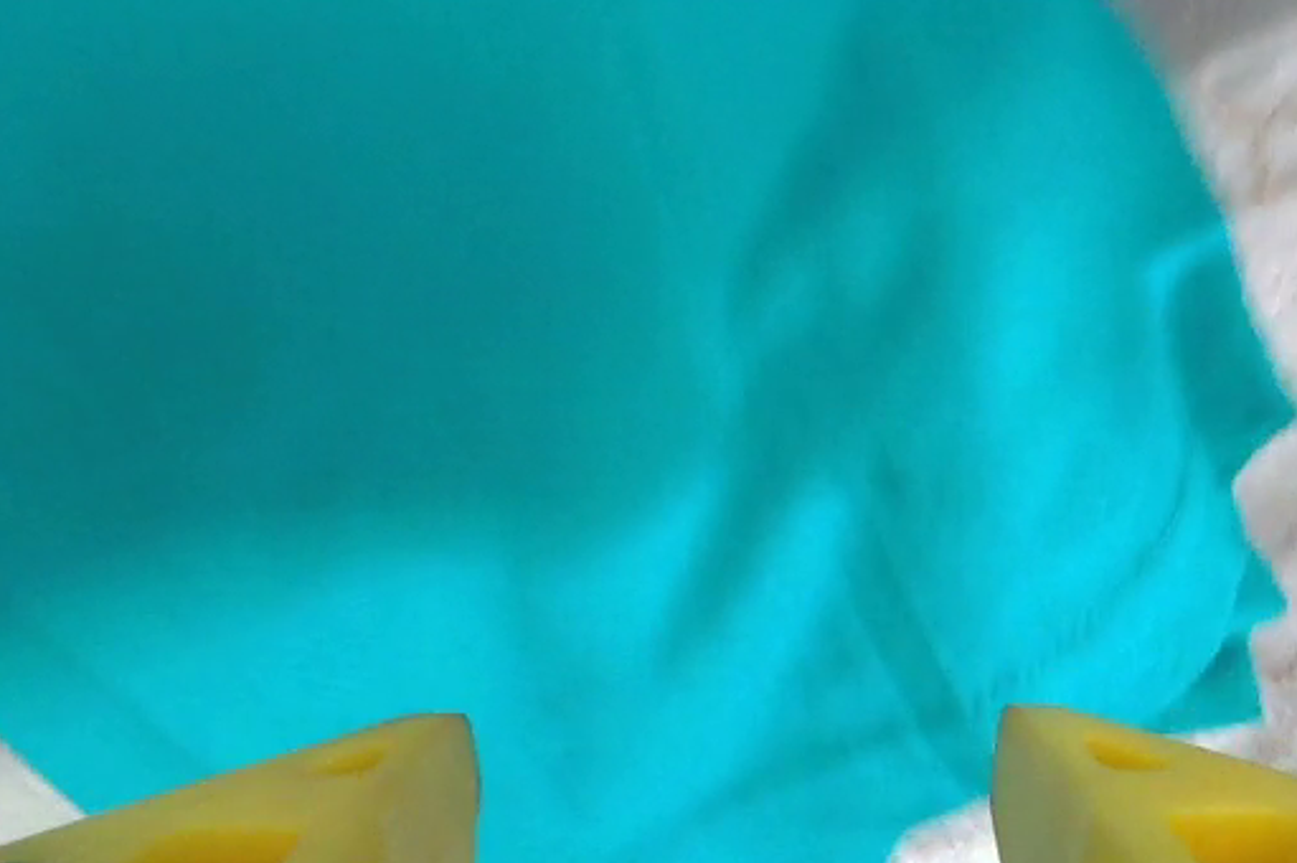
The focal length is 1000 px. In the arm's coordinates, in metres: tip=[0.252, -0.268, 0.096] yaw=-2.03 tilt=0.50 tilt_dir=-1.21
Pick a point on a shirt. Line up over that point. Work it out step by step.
Shirt: pixel (524, 285)
Spot straight below the gripper: (565, 563)
Offset right in the image ≈ -0.006 m
Offset up in the image ≈ 0.046 m
Image right, in the arm's axes = (cos(yaw), sin(yaw)) = (cos(-2.03), sin(-2.03)) = (-0.443, -0.896)
Image up, in the arm's axes = (-sin(yaw), cos(yaw)) = (0.896, -0.443)
Move = offset right × image right + offset up × image up = -0.006 × (-0.443, -0.896) + 0.046 × (0.896, -0.443) = (0.044, -0.015) m
Target = tip + move = (0.252, -0.268) + (0.044, -0.015) = (0.296, -0.283) m
Distance to move = √(0.044² + (-0.015)²) = 0.046 m
Lined up before the move (within 0.02 m)? 0.046 ≥ 0.02, so no
